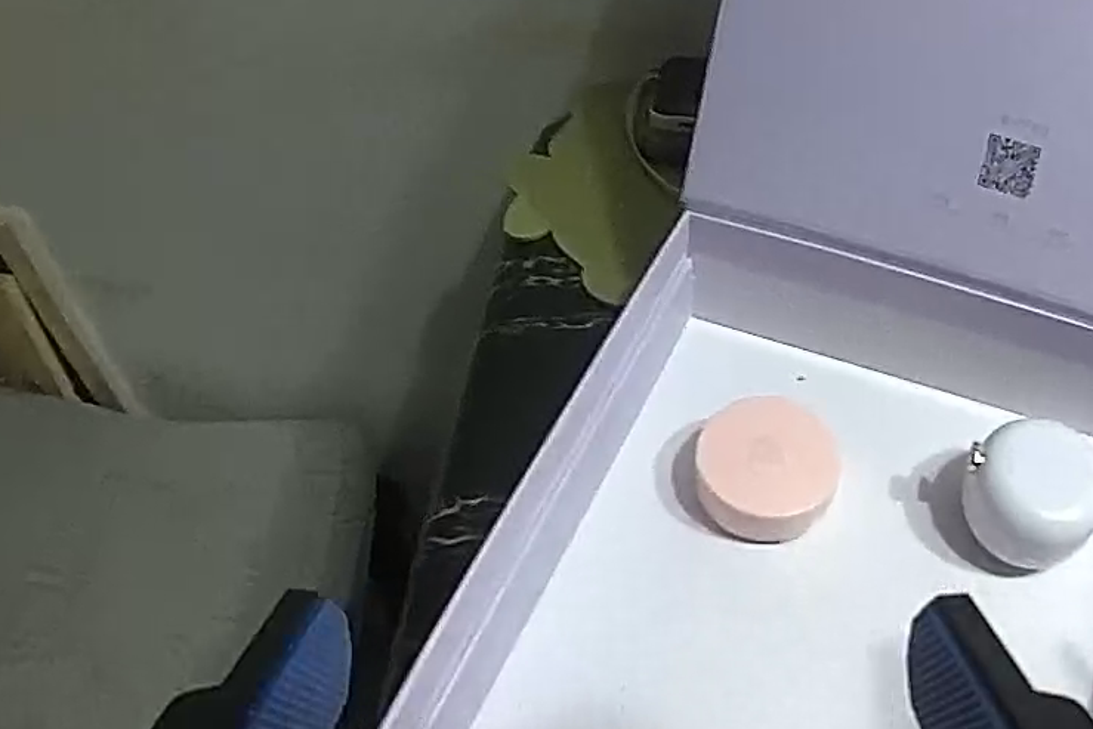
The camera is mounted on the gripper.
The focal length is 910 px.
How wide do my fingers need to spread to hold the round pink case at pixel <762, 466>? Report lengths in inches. around 2.0 in
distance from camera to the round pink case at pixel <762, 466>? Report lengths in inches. around 11.9 in
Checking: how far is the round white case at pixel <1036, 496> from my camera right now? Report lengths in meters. around 0.276 m
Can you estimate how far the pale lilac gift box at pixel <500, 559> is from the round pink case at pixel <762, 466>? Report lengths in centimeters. around 9.7 cm
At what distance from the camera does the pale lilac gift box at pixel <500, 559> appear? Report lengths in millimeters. around 254 mm
